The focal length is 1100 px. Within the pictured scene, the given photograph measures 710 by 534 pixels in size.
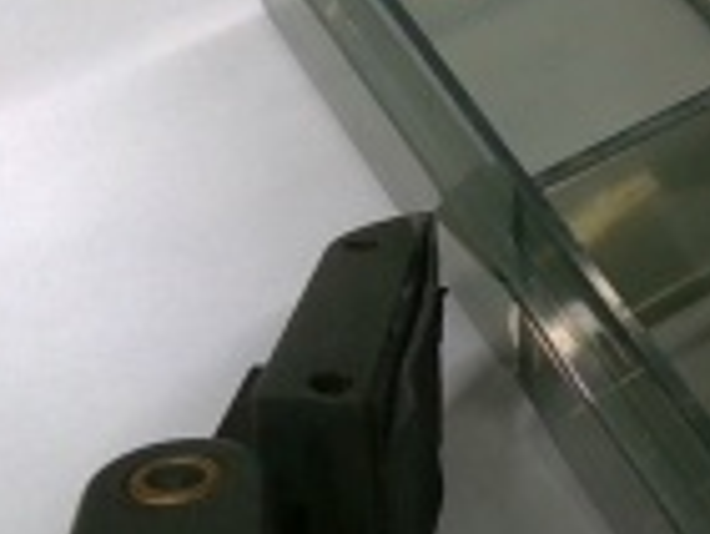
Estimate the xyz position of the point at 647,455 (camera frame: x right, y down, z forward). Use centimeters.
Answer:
(1.9, 1.2, 6.8)

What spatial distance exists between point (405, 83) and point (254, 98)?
55 millimetres

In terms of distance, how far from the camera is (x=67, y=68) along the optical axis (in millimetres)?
141

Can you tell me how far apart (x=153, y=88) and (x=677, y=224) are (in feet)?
0.232

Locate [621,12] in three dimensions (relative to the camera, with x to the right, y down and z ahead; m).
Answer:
(0.033, -0.032, 0.134)

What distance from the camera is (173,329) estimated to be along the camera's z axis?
0.396 ft

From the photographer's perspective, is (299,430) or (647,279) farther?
(647,279)

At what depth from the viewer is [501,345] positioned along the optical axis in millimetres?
110

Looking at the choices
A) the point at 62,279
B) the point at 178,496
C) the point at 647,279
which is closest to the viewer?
the point at 178,496

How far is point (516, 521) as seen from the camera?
10.5 cm

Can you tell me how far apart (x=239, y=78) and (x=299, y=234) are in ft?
0.079

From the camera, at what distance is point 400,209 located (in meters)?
0.124

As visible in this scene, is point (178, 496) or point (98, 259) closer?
point (178, 496)

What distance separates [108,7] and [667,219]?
8.4cm

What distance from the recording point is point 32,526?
0.112 m

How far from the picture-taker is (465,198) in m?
0.080

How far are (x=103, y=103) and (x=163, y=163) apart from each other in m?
0.012

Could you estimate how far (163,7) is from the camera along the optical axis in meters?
0.144

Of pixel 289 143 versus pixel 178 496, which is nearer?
pixel 178 496

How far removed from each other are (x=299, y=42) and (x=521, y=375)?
0.160 ft

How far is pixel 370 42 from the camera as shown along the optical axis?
0.279 feet

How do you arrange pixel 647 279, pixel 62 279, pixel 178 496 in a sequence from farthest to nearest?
pixel 62 279, pixel 647 279, pixel 178 496

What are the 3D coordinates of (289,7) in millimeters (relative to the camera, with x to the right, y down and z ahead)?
(-7, -29, 127)
